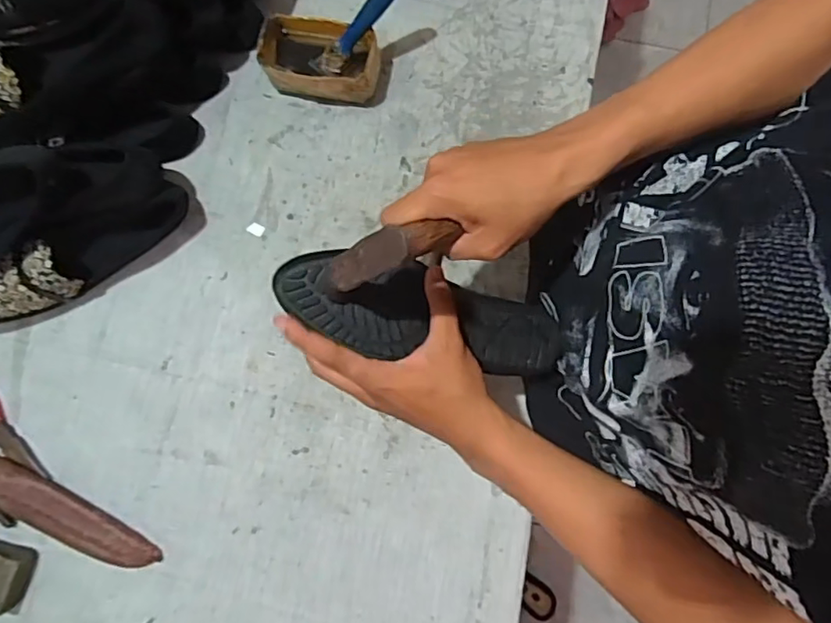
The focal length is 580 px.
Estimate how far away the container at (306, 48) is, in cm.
64.6
